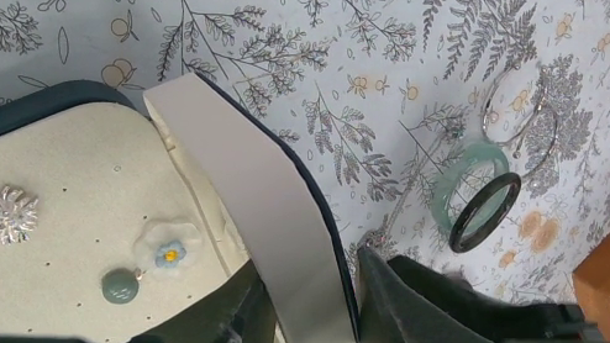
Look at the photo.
The grey-blue bead lies ahead of the gripper tips, along the gripper axis, by 2.1cm.
The left/right gap between the gripper fingers and the sparkly flower at x=9, y=217 measures 11.1cm left.
The sparkly flower at x=9, y=217 lies ahead of the gripper tips, along the gripper axis, by 2.4cm.
